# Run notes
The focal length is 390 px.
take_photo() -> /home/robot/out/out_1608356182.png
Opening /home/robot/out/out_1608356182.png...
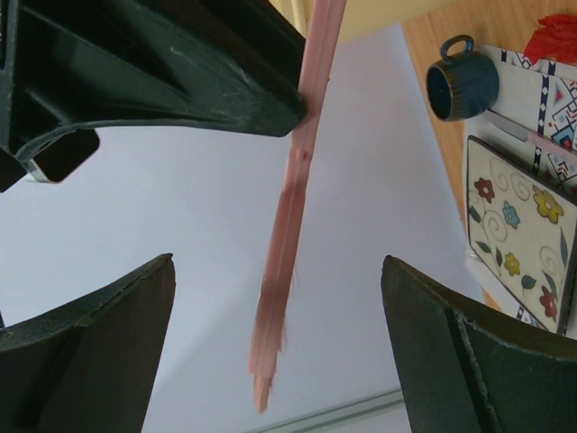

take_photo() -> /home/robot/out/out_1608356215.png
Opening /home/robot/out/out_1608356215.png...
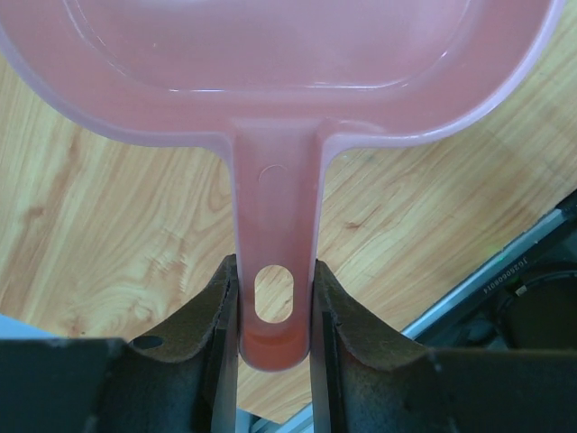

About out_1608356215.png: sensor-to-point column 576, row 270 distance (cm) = 23.0
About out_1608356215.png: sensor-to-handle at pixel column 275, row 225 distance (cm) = 11.3
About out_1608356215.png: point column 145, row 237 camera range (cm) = 24.8
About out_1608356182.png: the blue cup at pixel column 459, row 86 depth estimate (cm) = 47.8
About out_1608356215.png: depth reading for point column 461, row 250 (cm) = 24.6
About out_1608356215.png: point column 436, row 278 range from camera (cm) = 25.9
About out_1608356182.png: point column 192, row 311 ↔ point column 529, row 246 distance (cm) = 58.5
